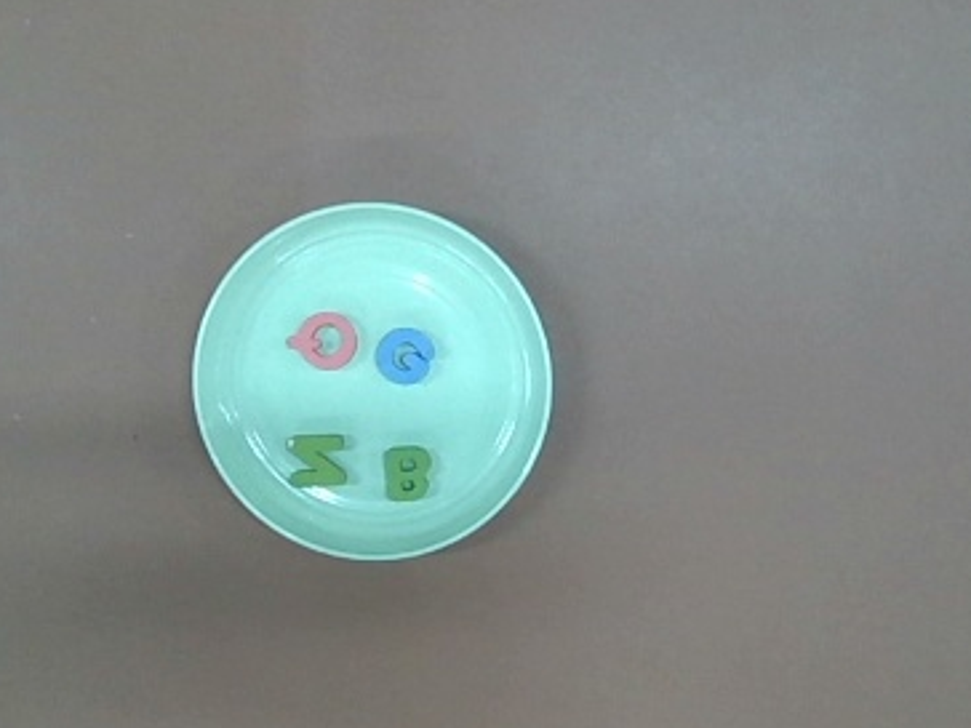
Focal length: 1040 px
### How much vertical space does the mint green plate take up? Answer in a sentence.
The mint green plate stands 21 mm high.

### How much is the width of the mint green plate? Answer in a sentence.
For the mint green plate, the width is 198 mm.

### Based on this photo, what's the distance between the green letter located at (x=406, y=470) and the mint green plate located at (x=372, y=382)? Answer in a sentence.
As the crow flies, the green letter located at (x=406, y=470) to the mint green plate located at (x=372, y=382) is 54 mm.

